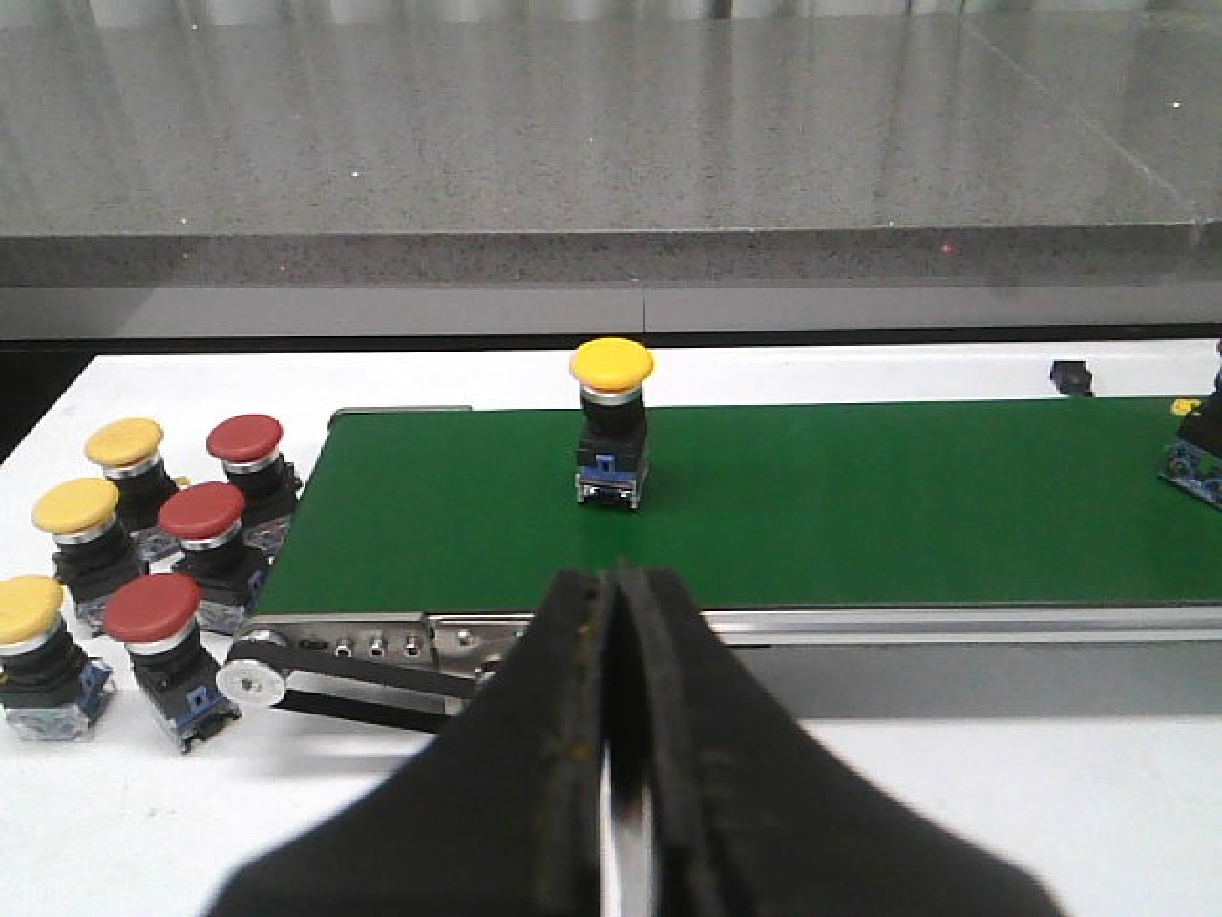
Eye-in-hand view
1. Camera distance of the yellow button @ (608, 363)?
~41.4 cm
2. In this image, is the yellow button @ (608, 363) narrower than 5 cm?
yes
